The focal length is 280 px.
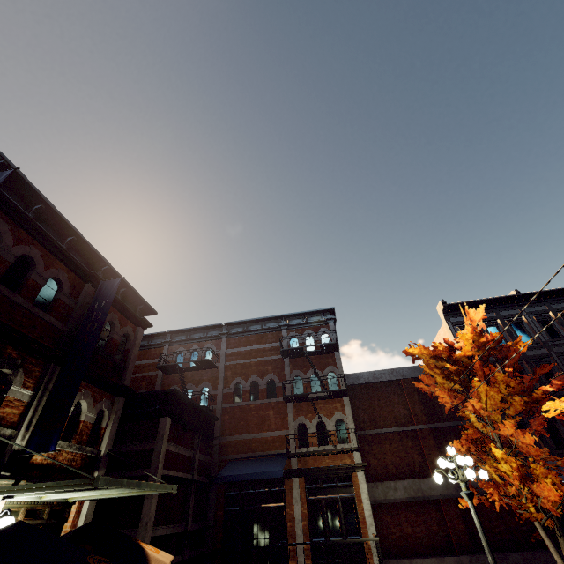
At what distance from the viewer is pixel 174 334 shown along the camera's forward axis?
19.5 meters

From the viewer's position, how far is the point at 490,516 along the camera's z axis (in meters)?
13.1

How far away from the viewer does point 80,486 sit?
16.7 feet

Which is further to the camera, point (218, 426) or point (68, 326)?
point (218, 426)

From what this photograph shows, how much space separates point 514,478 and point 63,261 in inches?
560

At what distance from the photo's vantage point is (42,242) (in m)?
8.05

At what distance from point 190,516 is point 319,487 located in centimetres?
565

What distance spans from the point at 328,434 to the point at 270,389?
14.3ft

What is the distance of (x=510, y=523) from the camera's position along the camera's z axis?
12875 mm

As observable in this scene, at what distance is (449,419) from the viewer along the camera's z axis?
15.8m

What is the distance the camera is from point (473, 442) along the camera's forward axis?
9.56 m

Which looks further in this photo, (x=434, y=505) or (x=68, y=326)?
(x=434, y=505)

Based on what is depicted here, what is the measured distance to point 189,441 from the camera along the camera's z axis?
1259 cm

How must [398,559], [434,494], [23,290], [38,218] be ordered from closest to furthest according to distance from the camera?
[23,290] → [38,218] → [398,559] → [434,494]

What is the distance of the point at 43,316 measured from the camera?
25.3 feet

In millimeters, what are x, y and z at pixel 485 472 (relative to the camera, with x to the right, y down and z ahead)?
(5661, 5317, 7859)

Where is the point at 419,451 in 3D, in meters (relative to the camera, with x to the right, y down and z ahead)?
(7.39, 9.08, 15.10)

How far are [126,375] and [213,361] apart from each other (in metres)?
6.79

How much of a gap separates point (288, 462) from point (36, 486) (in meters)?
11.0

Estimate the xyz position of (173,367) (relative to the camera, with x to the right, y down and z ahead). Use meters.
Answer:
(-6.55, 5.17, 16.97)

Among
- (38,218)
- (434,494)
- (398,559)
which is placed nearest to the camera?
(38,218)

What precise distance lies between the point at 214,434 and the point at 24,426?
974cm
